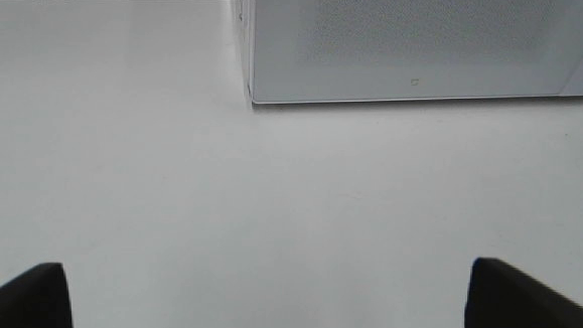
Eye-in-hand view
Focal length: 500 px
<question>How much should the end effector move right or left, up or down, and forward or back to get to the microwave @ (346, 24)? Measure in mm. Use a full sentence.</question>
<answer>Getting the fingertips onto the microwave requires moving 75 mm to the right, 33 mm up and 379 mm forward.</answer>
